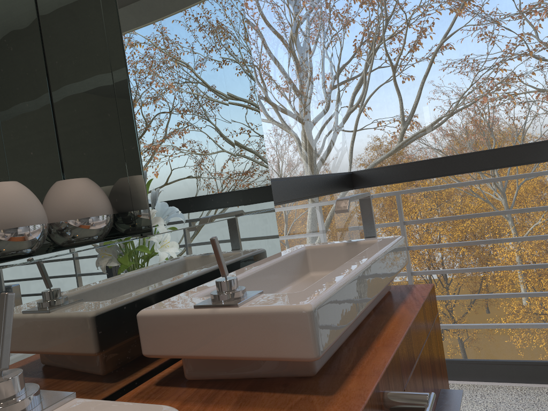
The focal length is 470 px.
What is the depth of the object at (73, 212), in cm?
96.3
